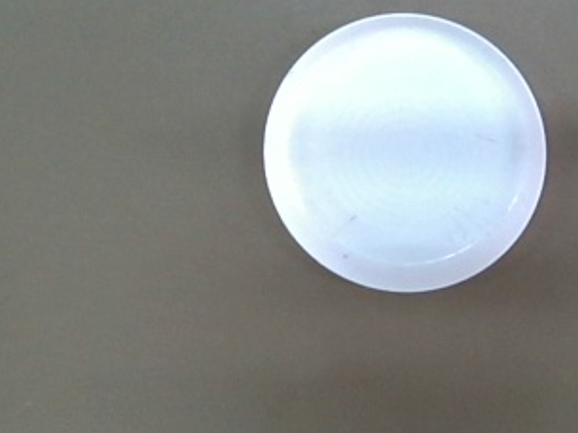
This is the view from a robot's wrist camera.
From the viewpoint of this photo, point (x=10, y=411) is 60.3 centimetres away.
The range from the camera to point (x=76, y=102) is 52.5 centimetres.
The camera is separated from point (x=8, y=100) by 53.5 centimetres.
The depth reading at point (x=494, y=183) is 47.0 centimetres.
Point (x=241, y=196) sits 51.7 centimetres from the camera.
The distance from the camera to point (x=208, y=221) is 52.7 centimetres.
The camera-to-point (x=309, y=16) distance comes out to 47.5 centimetres.
